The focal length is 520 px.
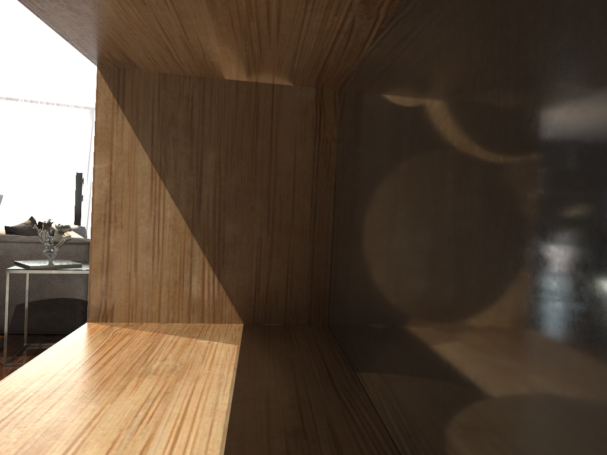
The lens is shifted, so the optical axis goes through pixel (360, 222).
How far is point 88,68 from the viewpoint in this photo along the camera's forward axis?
6.14 metres

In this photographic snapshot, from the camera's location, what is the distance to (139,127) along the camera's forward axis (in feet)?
1.92

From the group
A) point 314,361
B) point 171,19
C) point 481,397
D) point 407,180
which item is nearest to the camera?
point 481,397

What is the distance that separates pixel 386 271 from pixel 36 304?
397 cm

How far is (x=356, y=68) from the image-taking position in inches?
20.3

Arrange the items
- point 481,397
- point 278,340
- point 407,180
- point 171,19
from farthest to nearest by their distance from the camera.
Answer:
point 278,340 > point 171,19 > point 407,180 > point 481,397

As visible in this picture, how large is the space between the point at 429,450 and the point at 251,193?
0.42m

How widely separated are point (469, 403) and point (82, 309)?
4.04 metres

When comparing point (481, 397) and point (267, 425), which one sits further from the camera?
point (267, 425)

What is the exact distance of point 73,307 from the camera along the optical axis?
3.65 meters

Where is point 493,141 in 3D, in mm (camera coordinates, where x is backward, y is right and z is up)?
(-199, 51, 31)

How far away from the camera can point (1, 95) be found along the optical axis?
27.1ft

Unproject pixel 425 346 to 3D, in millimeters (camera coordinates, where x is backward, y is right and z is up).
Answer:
(-269, 33, -64)

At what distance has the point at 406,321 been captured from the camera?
0.30m

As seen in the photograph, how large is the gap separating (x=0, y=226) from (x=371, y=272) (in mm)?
9784

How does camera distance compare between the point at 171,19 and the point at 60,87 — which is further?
the point at 60,87

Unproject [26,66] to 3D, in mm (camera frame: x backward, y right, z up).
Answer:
(-6210, -3974, 1855)

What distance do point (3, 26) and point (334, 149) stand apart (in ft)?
18.0

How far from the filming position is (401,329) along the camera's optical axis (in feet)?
1.03

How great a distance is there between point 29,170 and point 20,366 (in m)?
6.63

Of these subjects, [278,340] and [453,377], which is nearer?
[453,377]

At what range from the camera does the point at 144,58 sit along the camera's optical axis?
0.53m

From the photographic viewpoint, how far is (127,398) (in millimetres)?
367
